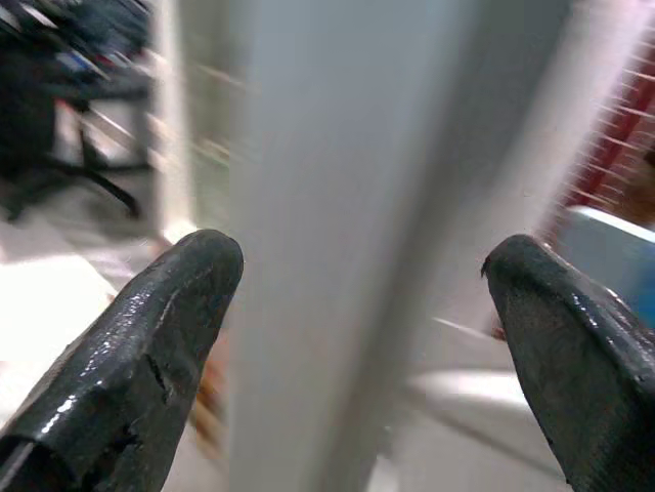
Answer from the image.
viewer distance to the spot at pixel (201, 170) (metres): 0.964
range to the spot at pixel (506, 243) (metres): 0.103
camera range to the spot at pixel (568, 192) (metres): 0.832
